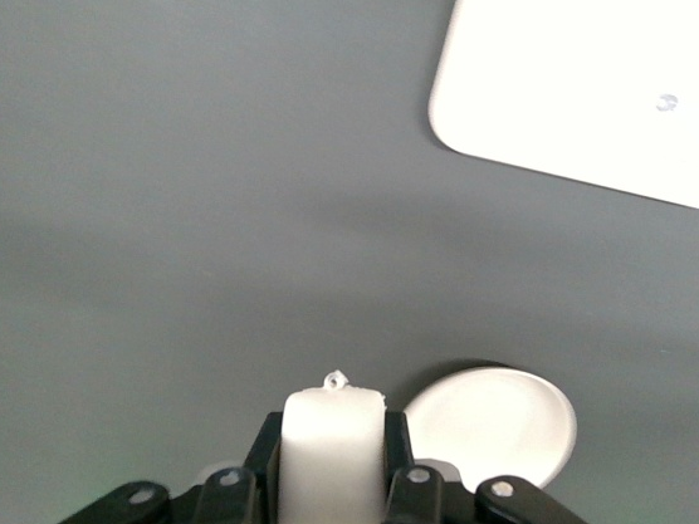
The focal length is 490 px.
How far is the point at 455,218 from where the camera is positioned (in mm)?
442

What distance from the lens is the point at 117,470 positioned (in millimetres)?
531

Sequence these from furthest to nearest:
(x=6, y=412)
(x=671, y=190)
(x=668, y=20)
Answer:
(x=6, y=412), (x=671, y=190), (x=668, y=20)

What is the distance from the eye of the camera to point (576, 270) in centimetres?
46.8

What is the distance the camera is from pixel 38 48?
0.377 metres

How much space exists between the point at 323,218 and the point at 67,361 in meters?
0.289

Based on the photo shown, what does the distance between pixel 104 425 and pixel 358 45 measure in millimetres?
446

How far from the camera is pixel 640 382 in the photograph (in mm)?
524

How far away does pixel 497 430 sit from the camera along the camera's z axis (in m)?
0.530

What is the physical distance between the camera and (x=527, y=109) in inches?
15.98

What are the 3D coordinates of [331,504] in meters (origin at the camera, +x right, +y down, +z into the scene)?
(-0.005, 0.070, 0.138)

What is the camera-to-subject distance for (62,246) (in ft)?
1.427

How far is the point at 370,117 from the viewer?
0.406 m

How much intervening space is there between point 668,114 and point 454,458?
404 mm

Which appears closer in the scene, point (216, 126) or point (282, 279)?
point (216, 126)

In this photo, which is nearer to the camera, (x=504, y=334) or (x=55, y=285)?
(x=55, y=285)

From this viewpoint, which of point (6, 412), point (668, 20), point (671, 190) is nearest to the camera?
point (668, 20)

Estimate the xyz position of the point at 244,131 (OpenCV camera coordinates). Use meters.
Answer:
(-0.086, -0.107, 0.406)

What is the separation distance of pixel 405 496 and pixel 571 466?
557 millimetres

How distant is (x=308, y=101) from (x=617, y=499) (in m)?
0.600

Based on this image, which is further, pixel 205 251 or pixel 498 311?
pixel 498 311

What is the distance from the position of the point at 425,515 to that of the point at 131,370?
455 mm

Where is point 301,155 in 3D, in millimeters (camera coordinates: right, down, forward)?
(-40, -90, 415)
